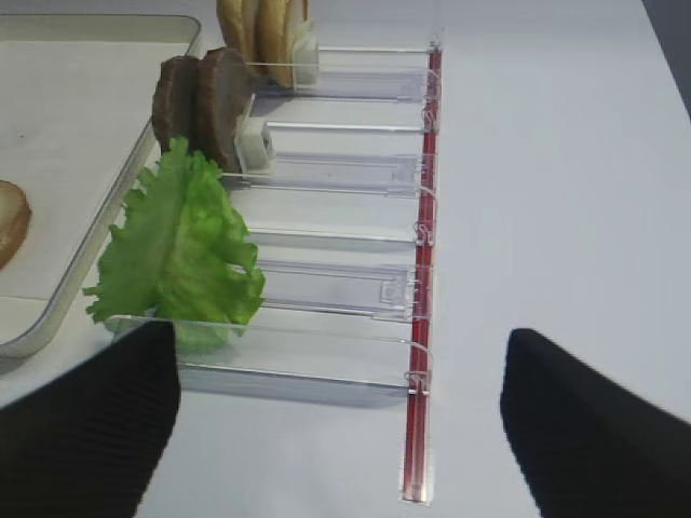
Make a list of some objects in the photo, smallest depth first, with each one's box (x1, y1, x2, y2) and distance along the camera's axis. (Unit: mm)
1. green lettuce leaf: [84, 138, 265, 352]; 293 mm
2. clear acrylic rack: [174, 0, 442, 503]; 379 mm
3. bread bun slice: [0, 180, 32, 269]; 380 mm
4. bread bun slice: [217, 0, 262, 76]; 397 mm
5. bread bun slice: [256, 0, 308, 87]; 397 mm
6. white tray: [0, 15, 200, 357]; 491 mm

